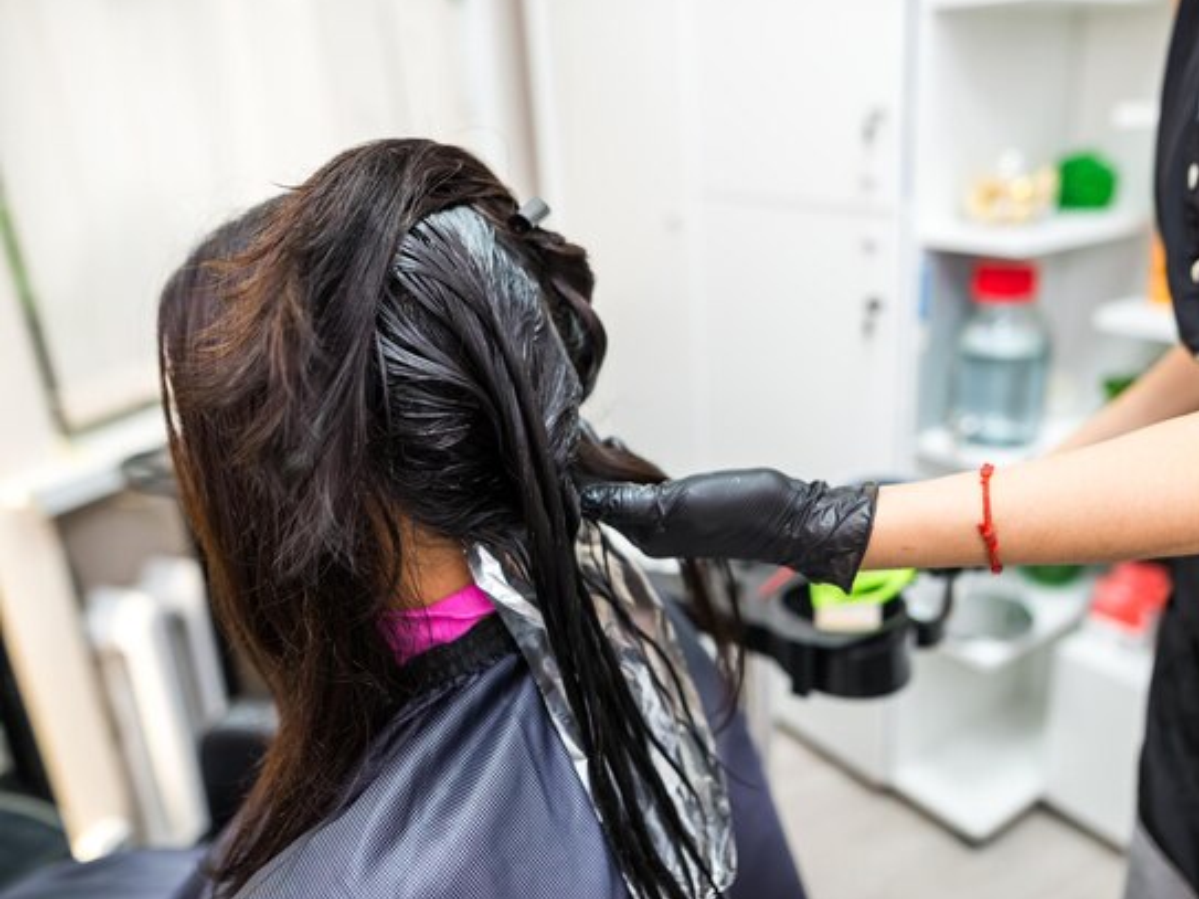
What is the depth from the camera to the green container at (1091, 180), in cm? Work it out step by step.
Edges: (1057, 180), (1118, 180)
Real span across the line of sight ≈ 11.0 cm
Apparent span = 1118 − 1057 = 61 px
Focal length ≈ 1000 px
Distance = focal length × real span ÷ apparent span = 1000 × 11.0 ÷ 61 = 180.3 cm
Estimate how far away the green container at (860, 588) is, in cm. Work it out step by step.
Edges: (810, 585), (914, 580)
Real span across the line of sight ≈ 12.0 cm
Apparent span = √((914 − 810)² + (585 − 580)²) = 104 px
Distance = focal length × real span ÷ apparent span = 1000 × 12.0 ÷ 104 = 115.4 cm
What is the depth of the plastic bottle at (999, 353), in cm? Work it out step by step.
Edges: (1010, 260), (994, 448)
Real span across the line of sight ≈ 34.7 cm
Apparent span = √((1010 − 994)² + (448 − 260)²) = 189 px
Distance = focal length × real span ÷ apparent span = 1000 × 34.7 ÷ 189 = 183.6 cm
